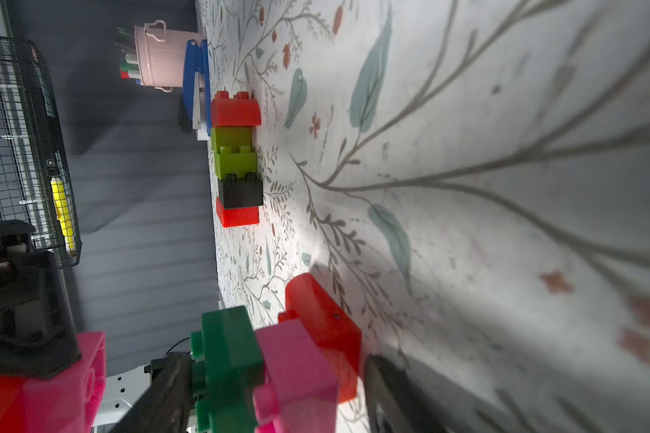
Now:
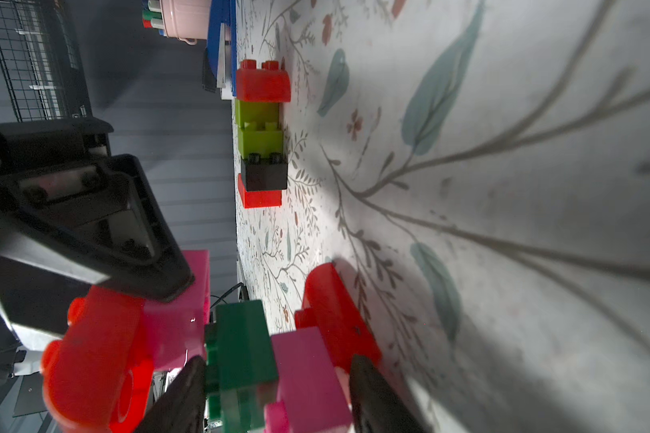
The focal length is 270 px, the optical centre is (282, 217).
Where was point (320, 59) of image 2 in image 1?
[283, 81]
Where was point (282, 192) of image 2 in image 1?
[259, 209]
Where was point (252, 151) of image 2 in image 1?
[228, 172]
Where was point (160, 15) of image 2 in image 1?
[137, 67]
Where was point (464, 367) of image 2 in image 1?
[419, 296]
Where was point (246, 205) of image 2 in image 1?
[226, 225]
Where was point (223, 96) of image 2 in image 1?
[199, 137]
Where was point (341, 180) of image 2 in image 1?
[309, 177]
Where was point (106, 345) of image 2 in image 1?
moved
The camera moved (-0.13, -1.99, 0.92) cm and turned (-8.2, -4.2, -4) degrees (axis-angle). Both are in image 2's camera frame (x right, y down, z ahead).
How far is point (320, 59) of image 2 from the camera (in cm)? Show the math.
In image 1: (283, 81)
Lens distortion: small, but non-square pixels can throw off triangulation
Estimated depth ≈ 12.6 cm
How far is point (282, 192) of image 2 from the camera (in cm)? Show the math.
In image 1: (259, 209)
Lens distortion: small
With the camera's turn undone = (259, 209) rotated by (8.2, 4.2, 4) degrees = (281, 169)
Disparity in y = 169 - 192 = -23 px
Pixels from centre = 169 - 217 = -48 px
Depth = (focal length * move down - pixels from centre * move ahead) / disparity = (270 * (-1.99) - (-48) * 0.92) / (-23) = (-537.3 - (-44.16)) / (-23) = -493.14 / (-23) = 21.4 cm
